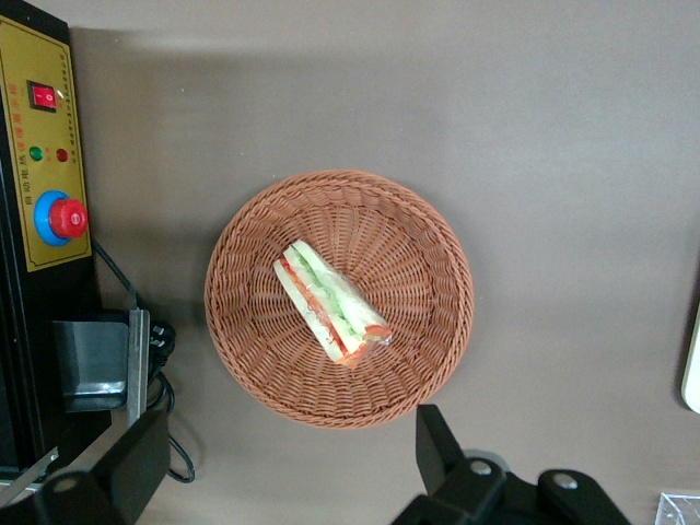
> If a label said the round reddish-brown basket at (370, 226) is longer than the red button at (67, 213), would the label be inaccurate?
No.
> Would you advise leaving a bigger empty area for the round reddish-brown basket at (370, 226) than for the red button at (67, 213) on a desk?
Yes.
